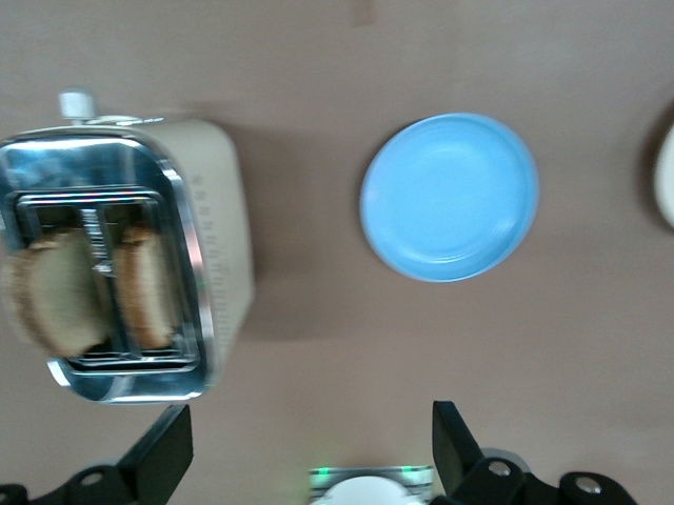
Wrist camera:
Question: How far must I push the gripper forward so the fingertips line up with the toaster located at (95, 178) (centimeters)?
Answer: Around 14.6 cm to go.

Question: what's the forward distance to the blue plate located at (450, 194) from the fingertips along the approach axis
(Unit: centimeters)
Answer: Looks like 33.1 cm.

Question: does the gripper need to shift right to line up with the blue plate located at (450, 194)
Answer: yep

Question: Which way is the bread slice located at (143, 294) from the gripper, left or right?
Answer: The answer is left.

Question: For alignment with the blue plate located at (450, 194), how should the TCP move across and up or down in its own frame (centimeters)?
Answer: The gripper should go 14.0 cm right and 10.8 cm up.

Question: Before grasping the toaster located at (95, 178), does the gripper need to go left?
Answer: yep

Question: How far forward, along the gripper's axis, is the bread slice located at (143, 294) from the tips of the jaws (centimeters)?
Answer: About 15.4 cm.

